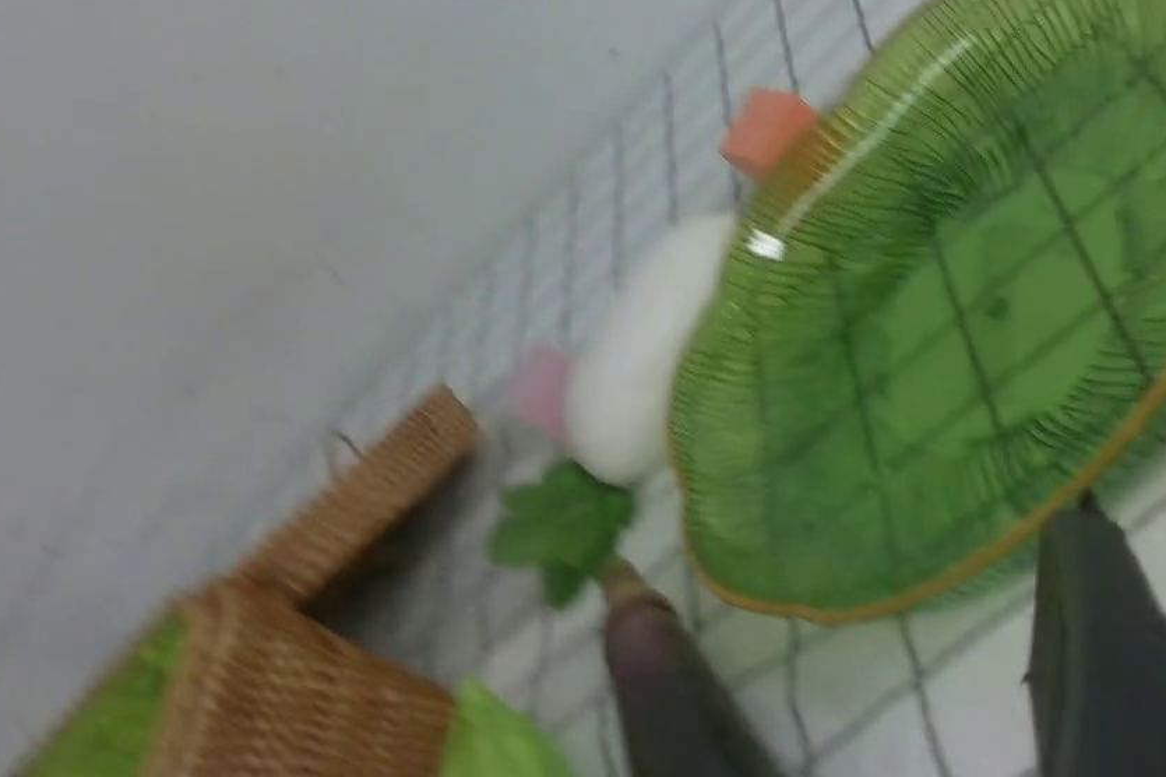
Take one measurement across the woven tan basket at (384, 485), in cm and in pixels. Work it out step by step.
Physical span ≈ 3.4 cm
Edge pixels: (338, 479), (383, 530)
Apparent span = √((383 - 338)² + (530 - 479)²) = 68 px
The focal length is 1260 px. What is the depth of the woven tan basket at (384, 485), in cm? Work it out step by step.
Distance from the camera = focal length × physical span / apparent span = 1260 × 3.4 / 68 = 63.0 cm
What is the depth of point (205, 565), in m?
1.076
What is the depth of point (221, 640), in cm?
49.6
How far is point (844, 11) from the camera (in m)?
0.650
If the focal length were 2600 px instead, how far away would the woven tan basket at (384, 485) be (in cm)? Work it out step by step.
Distance from the camera = focal length × physical span / apparent span = 2600 × 3.4 / 68 = 130.0 cm
